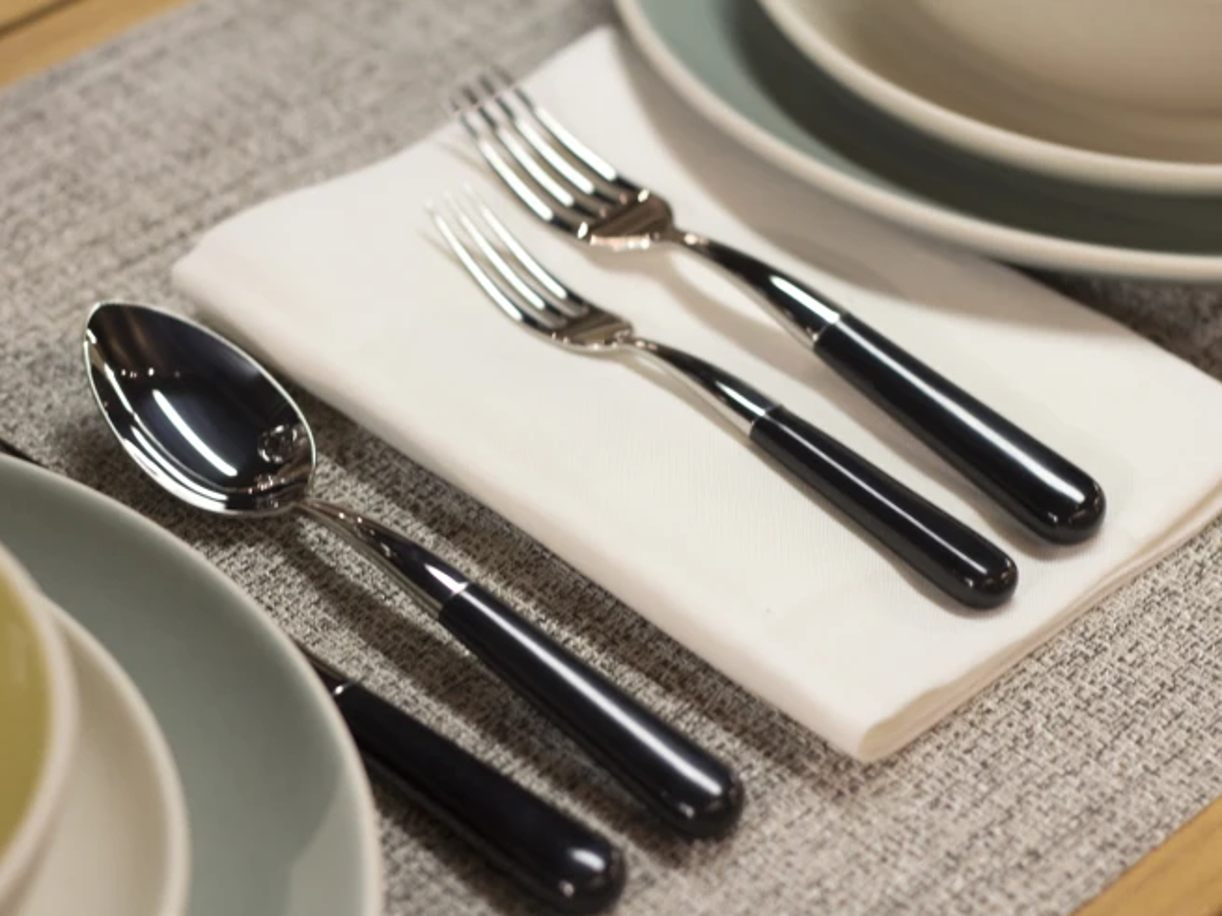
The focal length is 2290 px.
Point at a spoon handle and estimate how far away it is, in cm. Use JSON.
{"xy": [555, 683], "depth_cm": 46.7}
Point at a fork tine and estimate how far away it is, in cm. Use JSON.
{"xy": [564, 135], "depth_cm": 61.6}
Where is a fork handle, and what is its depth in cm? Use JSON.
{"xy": [928, 405], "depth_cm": 52.4}
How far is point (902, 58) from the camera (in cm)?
60.8
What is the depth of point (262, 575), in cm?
52.0
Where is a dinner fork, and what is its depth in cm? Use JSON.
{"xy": [784, 297], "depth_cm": 55.9}
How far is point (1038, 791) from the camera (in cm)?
47.1
